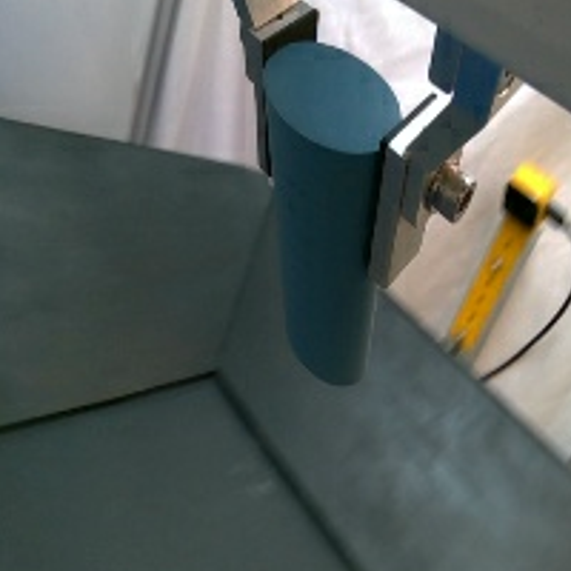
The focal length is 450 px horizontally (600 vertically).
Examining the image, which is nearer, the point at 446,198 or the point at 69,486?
the point at 446,198

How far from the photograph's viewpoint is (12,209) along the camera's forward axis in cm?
41.2

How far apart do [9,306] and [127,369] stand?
0.386ft

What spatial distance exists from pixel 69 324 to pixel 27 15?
0.651 m

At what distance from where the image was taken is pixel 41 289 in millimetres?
421

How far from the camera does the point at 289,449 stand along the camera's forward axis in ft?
1.625

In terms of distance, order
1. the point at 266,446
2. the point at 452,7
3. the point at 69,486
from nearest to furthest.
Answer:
1. the point at 452,7
2. the point at 69,486
3. the point at 266,446

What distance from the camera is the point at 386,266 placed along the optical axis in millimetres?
123

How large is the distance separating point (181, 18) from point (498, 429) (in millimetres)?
831

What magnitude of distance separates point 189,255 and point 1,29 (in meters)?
0.602

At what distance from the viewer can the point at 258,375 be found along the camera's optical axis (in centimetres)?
54.2

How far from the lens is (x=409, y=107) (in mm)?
631

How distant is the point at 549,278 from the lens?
1.739 feet

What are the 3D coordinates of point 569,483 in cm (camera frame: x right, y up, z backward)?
(28.1, -14.7, -42.4)

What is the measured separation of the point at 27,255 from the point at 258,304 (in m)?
0.266

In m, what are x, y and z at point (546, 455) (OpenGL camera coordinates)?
(0.266, -0.130, -0.440)

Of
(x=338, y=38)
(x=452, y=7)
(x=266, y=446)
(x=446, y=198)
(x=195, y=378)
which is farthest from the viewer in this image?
(x=338, y=38)

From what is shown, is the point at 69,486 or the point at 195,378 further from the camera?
the point at 195,378

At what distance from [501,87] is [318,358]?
0.327 ft

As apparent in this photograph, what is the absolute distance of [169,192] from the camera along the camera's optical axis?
21.12 inches

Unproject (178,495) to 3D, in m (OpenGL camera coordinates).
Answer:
(-0.100, -0.147, -0.420)

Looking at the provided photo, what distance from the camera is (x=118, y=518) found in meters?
0.379

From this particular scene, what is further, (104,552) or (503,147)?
(503,147)
